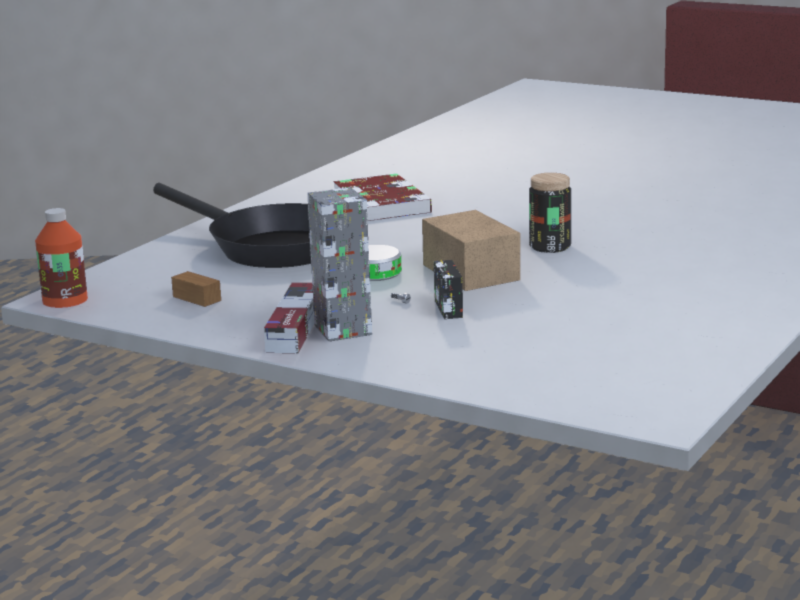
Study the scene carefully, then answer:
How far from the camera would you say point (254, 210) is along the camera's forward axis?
2.714 meters

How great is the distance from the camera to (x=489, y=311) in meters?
2.323

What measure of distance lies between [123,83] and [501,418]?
144.35 inches

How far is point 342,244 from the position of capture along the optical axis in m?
2.188

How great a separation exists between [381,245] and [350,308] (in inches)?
12.50

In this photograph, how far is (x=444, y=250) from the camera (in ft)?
8.032

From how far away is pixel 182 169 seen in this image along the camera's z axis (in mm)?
5491

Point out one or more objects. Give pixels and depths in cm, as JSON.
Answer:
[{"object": "block", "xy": [196, 288], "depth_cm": 238.0}, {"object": "pan", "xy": [254, 230], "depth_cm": 270.5}]

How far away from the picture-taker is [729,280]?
2416mm

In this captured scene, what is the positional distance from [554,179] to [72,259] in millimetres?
775

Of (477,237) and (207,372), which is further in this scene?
(207,372)

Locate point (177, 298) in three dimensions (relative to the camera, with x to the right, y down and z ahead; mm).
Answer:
(-343, -2, 2420)

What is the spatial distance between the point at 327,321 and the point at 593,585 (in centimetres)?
137.3

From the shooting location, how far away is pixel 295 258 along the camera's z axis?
8.307 ft

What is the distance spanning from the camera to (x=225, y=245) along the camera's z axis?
255.1 cm

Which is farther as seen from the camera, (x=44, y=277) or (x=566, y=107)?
(x=566, y=107)

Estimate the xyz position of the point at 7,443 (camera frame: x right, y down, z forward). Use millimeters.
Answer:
(-1030, 377, 4124)

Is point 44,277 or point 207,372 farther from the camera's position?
point 207,372
